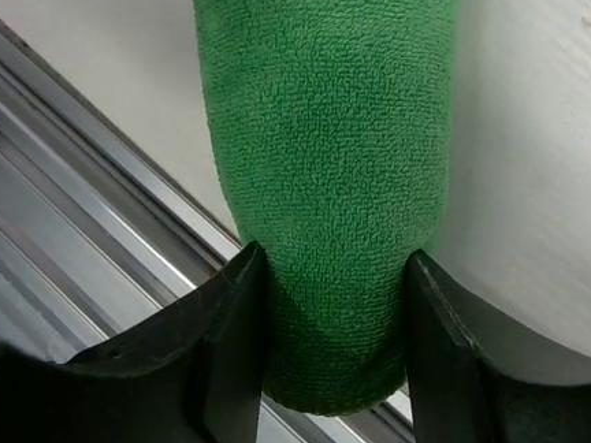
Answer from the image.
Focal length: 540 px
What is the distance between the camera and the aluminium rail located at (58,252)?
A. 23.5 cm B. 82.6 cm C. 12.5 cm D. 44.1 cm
A
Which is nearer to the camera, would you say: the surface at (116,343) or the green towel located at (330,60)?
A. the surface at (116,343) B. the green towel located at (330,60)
A
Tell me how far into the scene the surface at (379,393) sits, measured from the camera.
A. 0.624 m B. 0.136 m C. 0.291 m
B
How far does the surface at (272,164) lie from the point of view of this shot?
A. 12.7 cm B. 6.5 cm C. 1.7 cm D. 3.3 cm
A
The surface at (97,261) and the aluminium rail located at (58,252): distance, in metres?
0.021 m.
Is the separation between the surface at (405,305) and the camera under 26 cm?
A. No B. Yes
B
